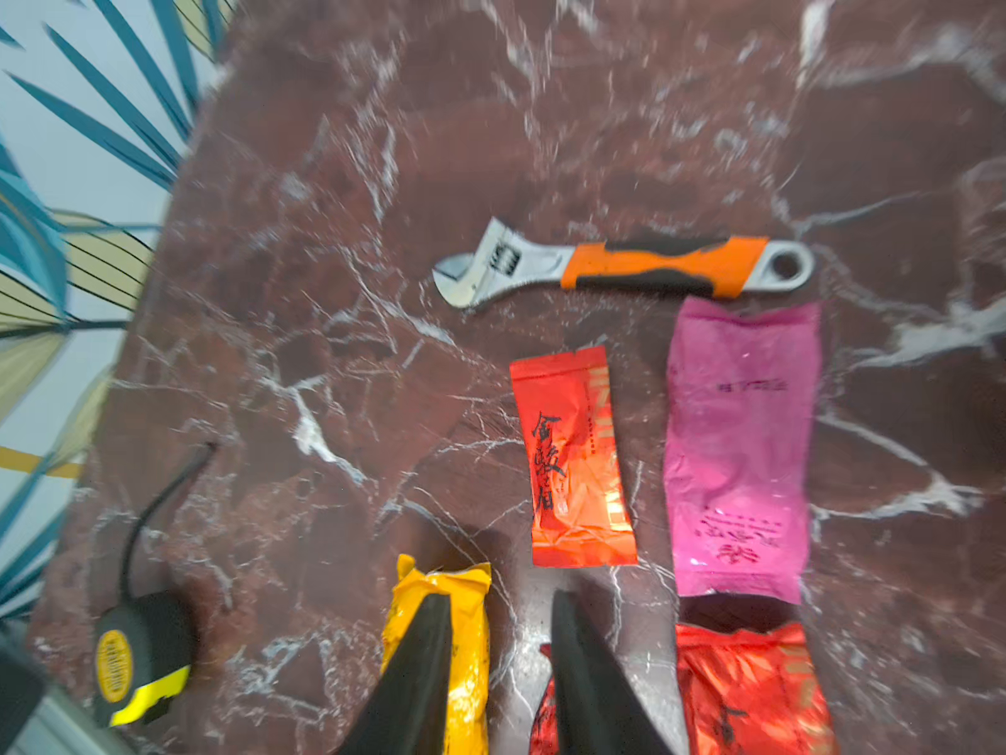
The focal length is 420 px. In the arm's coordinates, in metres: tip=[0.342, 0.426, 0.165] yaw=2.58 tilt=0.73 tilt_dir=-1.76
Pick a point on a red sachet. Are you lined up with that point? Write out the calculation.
Red sachet: pixel (582, 533)
Where the gripper would land if it went straight down: (581, 531)
Gap right in the picture ≈ 0.000 m
Gap up in the picture ≈ -0.001 m
Picture right, in the arm's axes = (cos(yaw), sin(yaw)) = (cos(2.58), sin(2.58)) = (-0.846, 0.533)
Picture up, in the arm's axes = (-sin(yaw), cos(yaw)) = (-0.533, -0.846)
Move = gap right × picture right + gap up × picture up = 0.000 × (-0.846, 0.533) + (-0.001) × (-0.533, -0.846) = (0.001, 0.001) m
New position = tip + move = (0.342, 0.426) + (0.001, 0.001) = (0.343, 0.427) m
Distance to move = √(0.001² + 0.001²) = 0.001 m
Lined up (within 0.02 m)? 0.001 < 0.02, so yes
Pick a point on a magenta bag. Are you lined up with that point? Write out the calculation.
Magenta bag: pixel (742, 365)
Where the gripper would land if it went straight down: (581, 531)
Gap right in the picture ≈ 0.075 m
Gap up in the picture ≈ 0.071 m
Picture right, in the arm's axes = (cos(yaw), sin(yaw)) = (cos(2.58), sin(2.58)) = (-0.846, 0.533)
Picture up, in the arm's axes = (-sin(yaw), cos(yaw)) = (-0.533, -0.846)
Move = gap right × picture right + gap up × picture up = 0.075 × (-0.846, 0.533) + 0.071 × (-0.533, -0.846) = (-0.101, -0.020) m
New position = tip + move = (0.342, 0.426) + (-0.101, -0.020) = (0.241, 0.406) m
Distance to move = √((-0.101)² + (-0.020)²) = 0.103 m
Lined up (within 0.02 m)? 0.103 ≥ 0.02, so no
